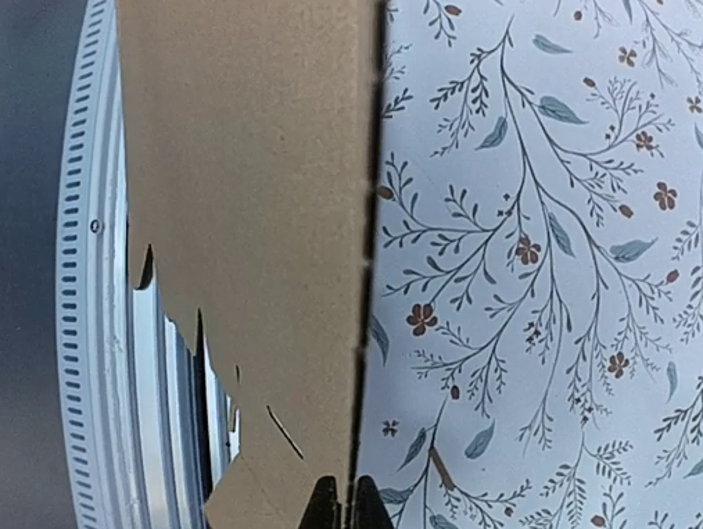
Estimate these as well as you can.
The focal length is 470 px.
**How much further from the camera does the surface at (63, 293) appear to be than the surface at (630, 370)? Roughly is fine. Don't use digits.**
ten centimetres

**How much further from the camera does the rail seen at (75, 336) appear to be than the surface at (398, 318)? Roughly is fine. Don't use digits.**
six centimetres

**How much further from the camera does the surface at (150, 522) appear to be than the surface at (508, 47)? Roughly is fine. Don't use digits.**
five centimetres

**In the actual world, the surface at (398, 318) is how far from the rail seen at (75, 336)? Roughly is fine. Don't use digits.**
twenty-six centimetres

